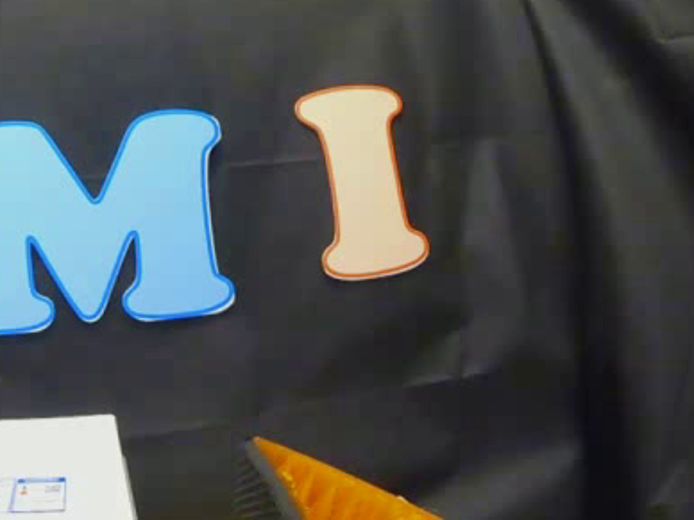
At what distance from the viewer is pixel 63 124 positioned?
2.051 ft

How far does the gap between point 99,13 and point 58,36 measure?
0.225ft

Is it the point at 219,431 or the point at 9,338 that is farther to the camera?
the point at 219,431

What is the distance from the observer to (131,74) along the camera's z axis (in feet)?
2.174

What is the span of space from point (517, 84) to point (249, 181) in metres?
0.512

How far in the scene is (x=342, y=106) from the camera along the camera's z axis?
807mm

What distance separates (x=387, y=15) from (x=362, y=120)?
0.704 feet

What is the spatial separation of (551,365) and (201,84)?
2.486 ft

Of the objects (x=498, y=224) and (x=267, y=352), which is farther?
(x=498, y=224)

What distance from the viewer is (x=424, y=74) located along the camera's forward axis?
0.870m

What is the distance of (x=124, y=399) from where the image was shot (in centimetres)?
67.9

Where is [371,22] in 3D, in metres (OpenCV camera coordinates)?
(0.067, -0.408, 0.833)

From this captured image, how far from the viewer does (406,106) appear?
33.70 inches

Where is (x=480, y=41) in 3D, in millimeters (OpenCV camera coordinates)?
(262, -396, 904)

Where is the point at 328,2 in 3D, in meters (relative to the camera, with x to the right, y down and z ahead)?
(0.003, -0.435, 0.799)

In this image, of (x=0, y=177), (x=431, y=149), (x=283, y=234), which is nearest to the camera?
(x=0, y=177)

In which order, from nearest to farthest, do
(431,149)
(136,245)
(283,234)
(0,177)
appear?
(0,177)
(136,245)
(283,234)
(431,149)

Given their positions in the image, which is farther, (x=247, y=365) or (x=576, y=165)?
(x=576, y=165)

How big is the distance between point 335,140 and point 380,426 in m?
0.467

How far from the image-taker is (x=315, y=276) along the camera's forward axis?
0.794 m

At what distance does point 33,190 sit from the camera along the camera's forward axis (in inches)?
24.16

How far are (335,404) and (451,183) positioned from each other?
0.407 metres

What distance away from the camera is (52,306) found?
638mm
